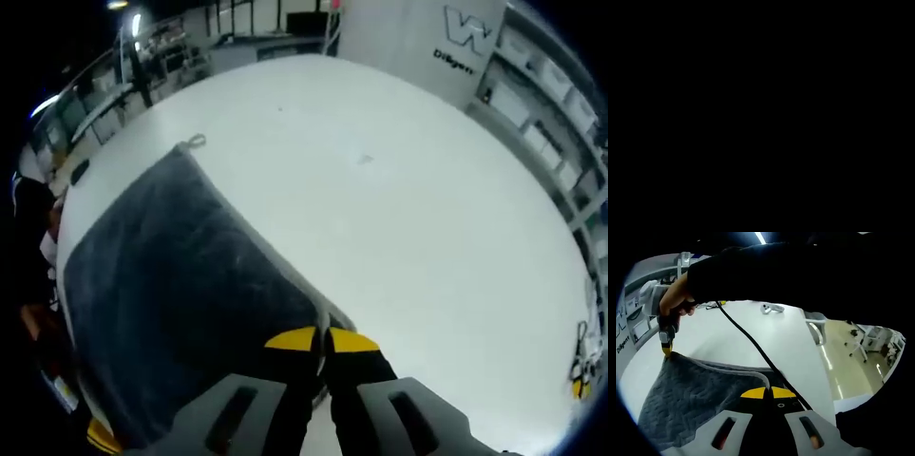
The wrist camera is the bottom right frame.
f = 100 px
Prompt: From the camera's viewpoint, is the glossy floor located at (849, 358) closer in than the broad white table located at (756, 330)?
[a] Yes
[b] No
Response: b

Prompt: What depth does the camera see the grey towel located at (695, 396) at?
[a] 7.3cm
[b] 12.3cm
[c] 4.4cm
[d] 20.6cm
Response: b

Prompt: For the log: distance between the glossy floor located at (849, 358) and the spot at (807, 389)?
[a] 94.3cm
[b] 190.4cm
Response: b

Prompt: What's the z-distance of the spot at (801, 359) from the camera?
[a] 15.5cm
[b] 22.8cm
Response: b

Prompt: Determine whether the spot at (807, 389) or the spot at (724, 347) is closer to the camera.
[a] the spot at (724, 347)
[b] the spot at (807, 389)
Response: b

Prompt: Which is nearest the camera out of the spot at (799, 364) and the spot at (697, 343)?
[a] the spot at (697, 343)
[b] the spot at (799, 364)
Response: b

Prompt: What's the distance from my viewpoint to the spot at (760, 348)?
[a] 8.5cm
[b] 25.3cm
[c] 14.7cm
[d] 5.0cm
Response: b

